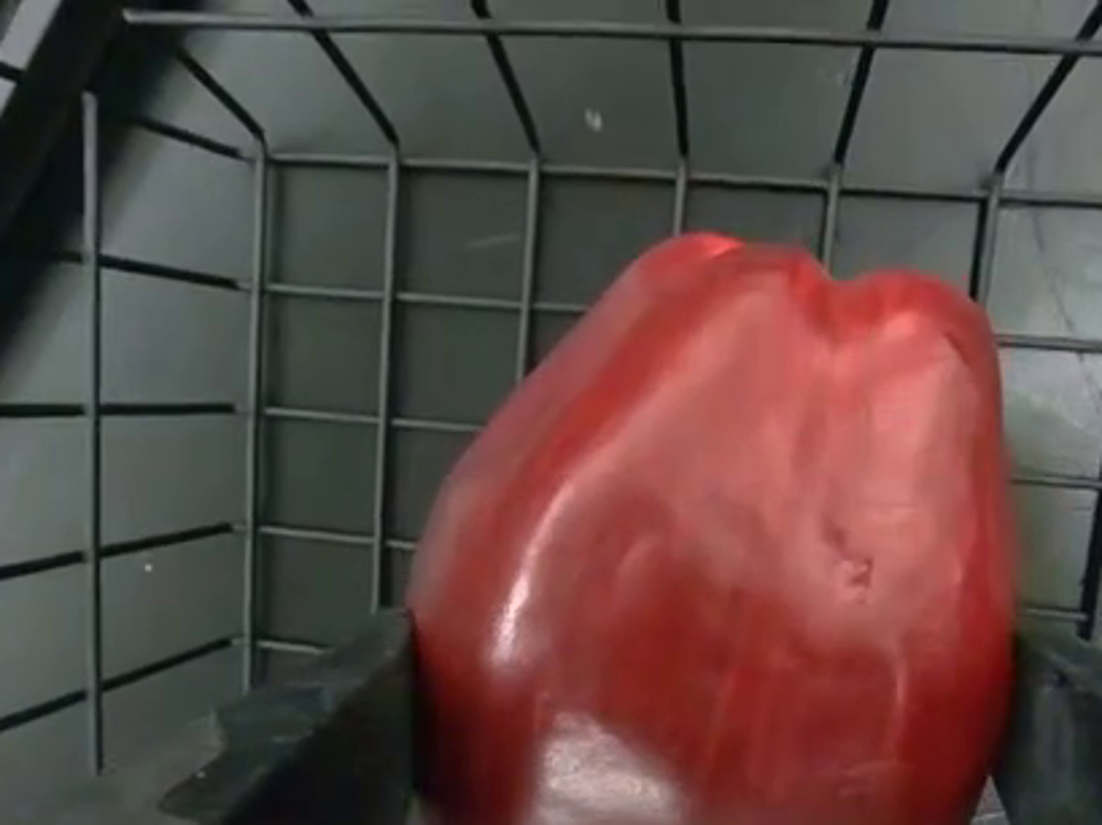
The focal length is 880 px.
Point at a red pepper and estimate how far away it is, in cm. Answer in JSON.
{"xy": [709, 597], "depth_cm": 8.4}
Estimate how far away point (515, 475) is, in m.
0.089
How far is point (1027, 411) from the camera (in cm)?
16.5
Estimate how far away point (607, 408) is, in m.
0.087
